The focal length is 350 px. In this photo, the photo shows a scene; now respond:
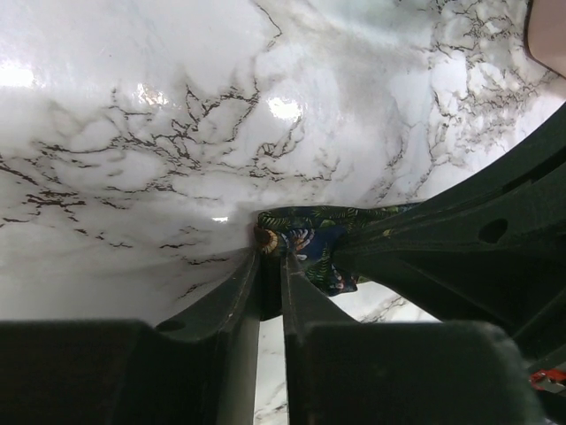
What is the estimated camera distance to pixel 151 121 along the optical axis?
118 millimetres

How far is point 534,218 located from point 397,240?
51mm

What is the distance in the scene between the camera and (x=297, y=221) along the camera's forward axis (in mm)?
157

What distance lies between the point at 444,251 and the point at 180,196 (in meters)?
0.10

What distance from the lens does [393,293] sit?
0.749 feet

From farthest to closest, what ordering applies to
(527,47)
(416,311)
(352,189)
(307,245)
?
(527,47) → (416,311) → (352,189) → (307,245)

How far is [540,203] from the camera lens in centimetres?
9.4

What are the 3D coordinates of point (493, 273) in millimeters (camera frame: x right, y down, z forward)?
(75, 20, 124)

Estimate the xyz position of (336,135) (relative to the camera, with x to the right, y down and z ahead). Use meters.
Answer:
(0.025, -0.040, 0.170)

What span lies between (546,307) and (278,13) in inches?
5.59

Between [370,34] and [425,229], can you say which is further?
[370,34]

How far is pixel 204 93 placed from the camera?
0.418 feet

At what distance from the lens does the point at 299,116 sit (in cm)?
15.5

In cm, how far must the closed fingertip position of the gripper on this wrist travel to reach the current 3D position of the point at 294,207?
2.8

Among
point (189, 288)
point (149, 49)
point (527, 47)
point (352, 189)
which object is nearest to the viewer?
point (149, 49)

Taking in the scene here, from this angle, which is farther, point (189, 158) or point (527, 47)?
point (527, 47)

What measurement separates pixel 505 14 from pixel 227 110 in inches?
9.21

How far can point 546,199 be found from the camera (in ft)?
0.30

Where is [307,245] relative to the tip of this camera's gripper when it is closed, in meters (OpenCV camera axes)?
(0.016, -0.005, 0.011)

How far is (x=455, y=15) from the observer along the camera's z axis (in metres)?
0.21

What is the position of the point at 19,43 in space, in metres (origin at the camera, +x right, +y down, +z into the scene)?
(-0.073, -0.047, 0.094)

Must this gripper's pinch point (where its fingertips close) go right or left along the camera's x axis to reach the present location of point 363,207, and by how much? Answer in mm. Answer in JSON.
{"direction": "right", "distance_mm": 50}

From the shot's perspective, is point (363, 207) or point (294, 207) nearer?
point (294, 207)

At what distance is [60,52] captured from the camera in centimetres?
10.0

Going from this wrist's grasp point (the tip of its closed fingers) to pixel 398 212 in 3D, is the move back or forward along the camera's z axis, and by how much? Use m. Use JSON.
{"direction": "forward", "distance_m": 0.056}
